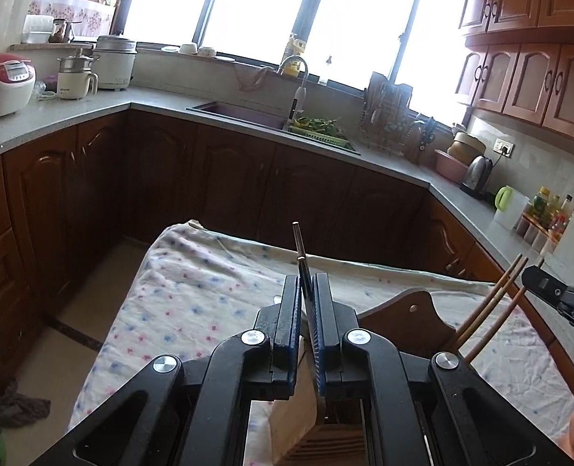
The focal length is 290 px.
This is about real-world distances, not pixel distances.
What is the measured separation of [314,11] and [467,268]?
5.567 ft

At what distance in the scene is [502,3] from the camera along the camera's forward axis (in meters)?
0.779

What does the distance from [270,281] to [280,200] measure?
0.861m

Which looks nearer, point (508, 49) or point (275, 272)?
point (275, 272)

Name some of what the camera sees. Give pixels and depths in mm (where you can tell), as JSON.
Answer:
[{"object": "thin metal utensil handle", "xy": [299, 249]}, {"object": "floral cloth", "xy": [186, 290], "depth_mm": 371}, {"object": "wooden holder", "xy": [298, 421], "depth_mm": 169}]

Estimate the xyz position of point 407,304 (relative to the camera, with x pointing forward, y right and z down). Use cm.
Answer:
(18.8, 8.5, 5.3)

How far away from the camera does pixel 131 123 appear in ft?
3.602

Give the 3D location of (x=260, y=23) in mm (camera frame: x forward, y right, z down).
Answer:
(1488, -189, -1343)

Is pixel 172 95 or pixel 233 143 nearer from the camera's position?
pixel 233 143

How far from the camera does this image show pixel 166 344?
0.950ft

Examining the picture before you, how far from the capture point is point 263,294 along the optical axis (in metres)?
0.408

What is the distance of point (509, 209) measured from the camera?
0.923 meters

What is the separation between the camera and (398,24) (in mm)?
1422

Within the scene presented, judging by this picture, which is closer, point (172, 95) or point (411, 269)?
point (411, 269)

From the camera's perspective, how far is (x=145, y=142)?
1.143 m

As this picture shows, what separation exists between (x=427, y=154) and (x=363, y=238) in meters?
0.714

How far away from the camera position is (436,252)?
1036 millimetres

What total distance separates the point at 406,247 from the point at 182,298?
117.1cm
